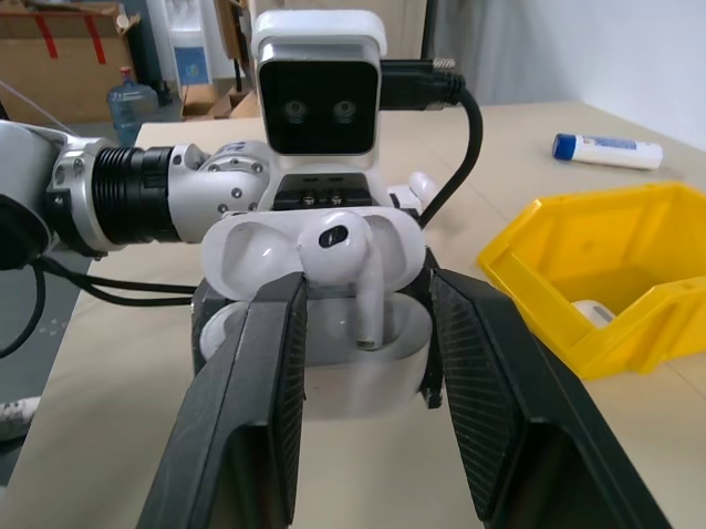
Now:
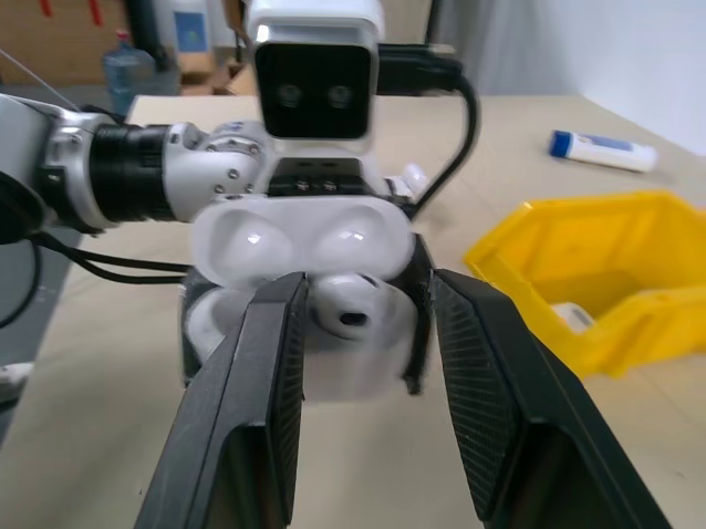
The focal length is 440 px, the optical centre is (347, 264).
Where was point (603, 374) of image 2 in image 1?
[629, 371]
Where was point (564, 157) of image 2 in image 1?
[570, 160]
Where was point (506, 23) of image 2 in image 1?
[500, 36]
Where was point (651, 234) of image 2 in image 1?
[666, 227]
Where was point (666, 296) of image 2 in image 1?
[691, 284]
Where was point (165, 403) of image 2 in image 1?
hidden
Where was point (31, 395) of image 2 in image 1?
[41, 418]
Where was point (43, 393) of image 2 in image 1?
[53, 416]
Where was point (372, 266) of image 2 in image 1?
moved
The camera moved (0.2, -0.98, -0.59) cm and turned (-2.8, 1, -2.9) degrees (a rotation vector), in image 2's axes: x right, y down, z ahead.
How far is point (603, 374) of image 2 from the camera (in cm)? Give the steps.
Match in image 1: (629, 371)
Lens distortion: small
Without the rotation = (629, 371) rotated by (2.8, -1, 2.9) degrees = (610, 361)
Parallax in y = 361 - 374 = -13 px
Pixels from centre = 361 - 264 = 97 px
Depth = (focal length * move down - pixels from centre * move ahead) / parallax = (440 * (-0.98) - 97 * (-0.59)) / (-13) = (-431.2 - (-57.23)) / (-13) = -373.97 / (-13) = 28.8 cm
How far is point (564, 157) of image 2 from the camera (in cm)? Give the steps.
Match in image 1: (570, 160)
Lens distortion: small
Without the rotation = (570, 160) rotated by (2.8, -1, 2.9) degrees = (569, 149)
Parallax in y = 149 - 157 = -8 px, too small to triangulate
Estimated depth: about 60.1 cm
